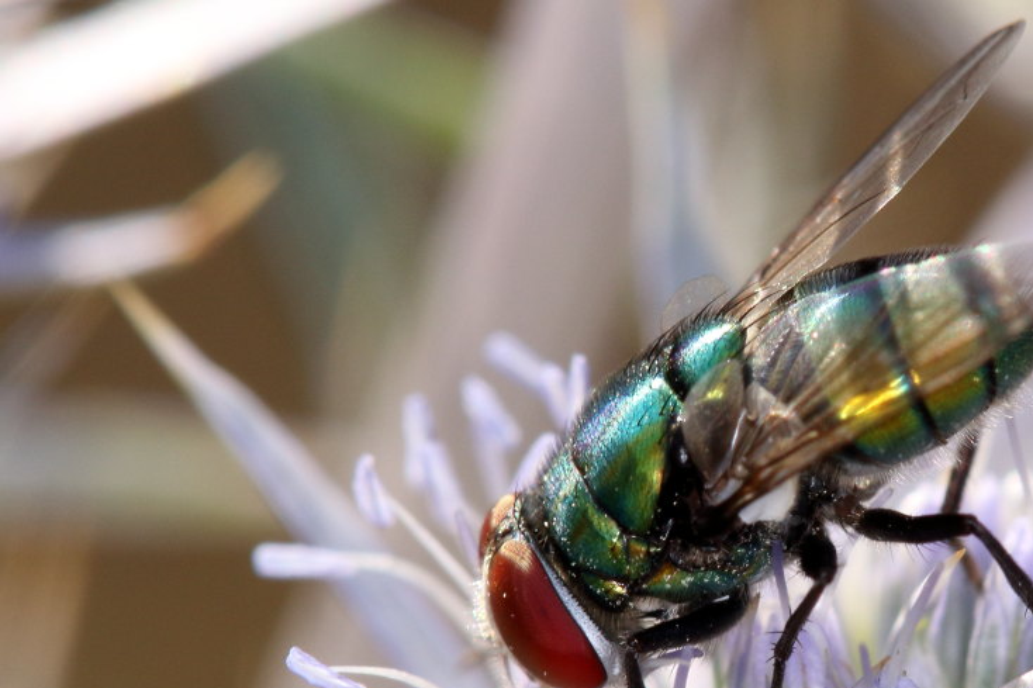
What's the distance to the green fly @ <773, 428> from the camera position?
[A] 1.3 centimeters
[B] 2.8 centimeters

B

